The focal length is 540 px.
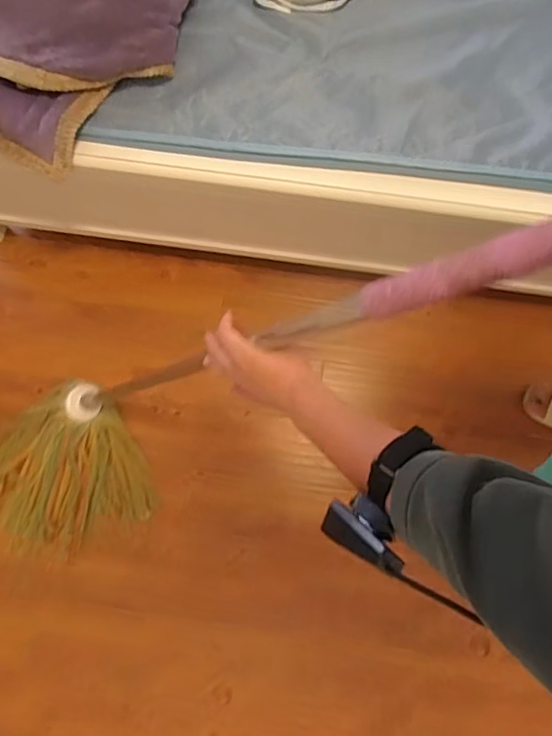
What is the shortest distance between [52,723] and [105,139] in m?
1.12

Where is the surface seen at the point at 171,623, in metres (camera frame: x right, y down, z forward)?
(-0.209, 0.506, 1.222)

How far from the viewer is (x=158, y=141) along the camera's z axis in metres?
0.87

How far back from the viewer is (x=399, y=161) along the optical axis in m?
0.85

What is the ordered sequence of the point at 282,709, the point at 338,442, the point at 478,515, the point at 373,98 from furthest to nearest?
the point at 282,709
the point at 373,98
the point at 338,442
the point at 478,515

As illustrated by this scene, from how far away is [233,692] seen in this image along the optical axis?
119.9cm

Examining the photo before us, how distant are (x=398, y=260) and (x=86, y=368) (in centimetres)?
77.8

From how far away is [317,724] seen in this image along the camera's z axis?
1190 millimetres

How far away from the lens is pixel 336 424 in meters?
0.51

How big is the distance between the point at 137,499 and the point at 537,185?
1.03 meters

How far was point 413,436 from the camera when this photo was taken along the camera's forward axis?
1.514ft

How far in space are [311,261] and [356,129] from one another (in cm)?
43.5

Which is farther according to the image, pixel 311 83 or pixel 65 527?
pixel 65 527

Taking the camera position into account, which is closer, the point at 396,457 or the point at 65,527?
the point at 396,457

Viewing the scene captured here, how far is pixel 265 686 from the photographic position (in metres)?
1.20

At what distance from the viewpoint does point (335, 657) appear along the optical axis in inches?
47.90

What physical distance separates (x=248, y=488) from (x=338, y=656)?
0.38m

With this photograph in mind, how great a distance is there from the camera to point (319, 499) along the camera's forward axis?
1267 mm

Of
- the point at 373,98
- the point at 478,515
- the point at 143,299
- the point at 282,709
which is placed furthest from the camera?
the point at 143,299

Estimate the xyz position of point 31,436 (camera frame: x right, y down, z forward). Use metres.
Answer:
(-0.542, 0.133, 1.266)

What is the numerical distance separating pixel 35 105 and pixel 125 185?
0.752 feet

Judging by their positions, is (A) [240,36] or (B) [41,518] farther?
(B) [41,518]

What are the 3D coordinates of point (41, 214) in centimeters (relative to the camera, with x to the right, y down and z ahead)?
(-54.2, -37.1, 122.8)
